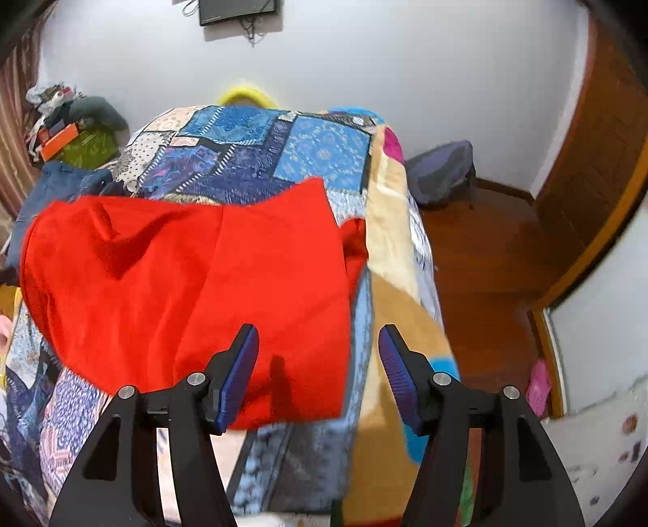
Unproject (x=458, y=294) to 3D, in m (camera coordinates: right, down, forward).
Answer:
(0.601, 0.111, 0.928)

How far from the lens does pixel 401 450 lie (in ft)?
0.554

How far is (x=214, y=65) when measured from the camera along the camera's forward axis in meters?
0.909

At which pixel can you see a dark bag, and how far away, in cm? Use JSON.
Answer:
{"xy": [442, 170], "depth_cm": 108.5}

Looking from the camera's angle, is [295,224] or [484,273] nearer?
[295,224]

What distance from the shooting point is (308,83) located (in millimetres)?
1032

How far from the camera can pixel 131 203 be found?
27.5cm

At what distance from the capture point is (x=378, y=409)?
0.195 meters

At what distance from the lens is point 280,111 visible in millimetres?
563

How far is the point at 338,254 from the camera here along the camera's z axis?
0.222 metres

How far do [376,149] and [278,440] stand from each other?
2.042 feet

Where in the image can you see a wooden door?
[600,162]

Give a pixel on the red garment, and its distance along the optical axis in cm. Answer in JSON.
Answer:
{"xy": [182, 284], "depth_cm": 20.7}

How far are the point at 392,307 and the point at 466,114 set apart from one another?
145.0 cm

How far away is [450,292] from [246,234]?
37.28 inches

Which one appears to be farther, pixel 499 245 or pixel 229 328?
pixel 499 245

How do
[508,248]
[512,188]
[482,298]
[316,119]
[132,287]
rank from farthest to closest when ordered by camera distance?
[512,188] > [508,248] > [482,298] > [316,119] > [132,287]

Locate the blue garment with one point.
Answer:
(41, 191)

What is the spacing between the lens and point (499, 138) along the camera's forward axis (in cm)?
111.3

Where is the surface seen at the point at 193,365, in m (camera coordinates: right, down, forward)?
(-0.089, 0.070, 0.156)

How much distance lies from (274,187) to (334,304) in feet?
1.199
